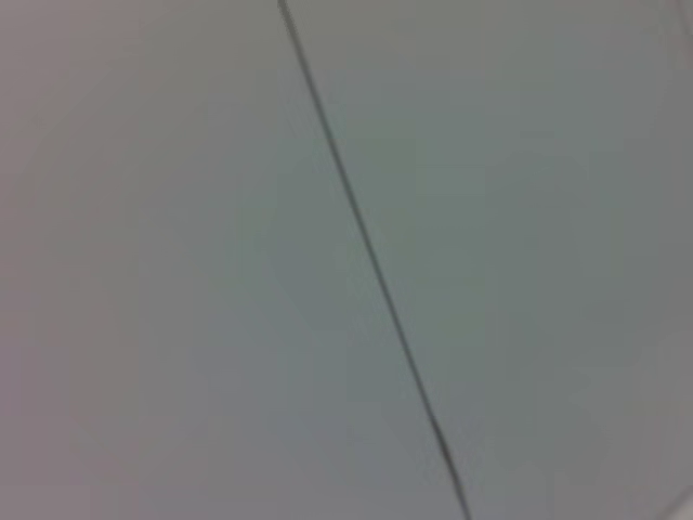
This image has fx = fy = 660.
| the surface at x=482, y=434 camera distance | 41.0 centimetres |
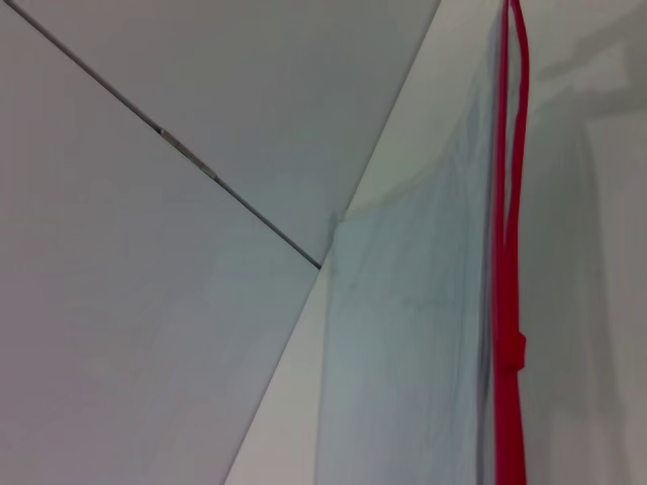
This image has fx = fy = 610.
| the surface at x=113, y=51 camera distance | 32.5 centimetres |
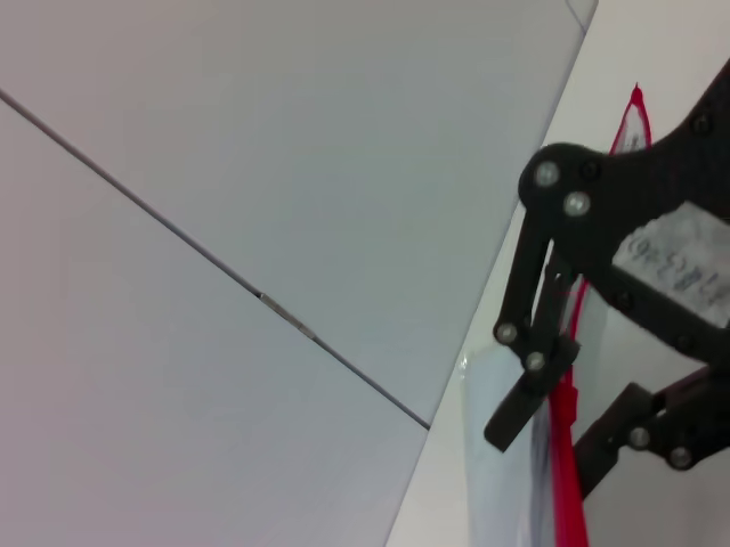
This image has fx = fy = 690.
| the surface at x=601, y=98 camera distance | 53.8 centimetres |
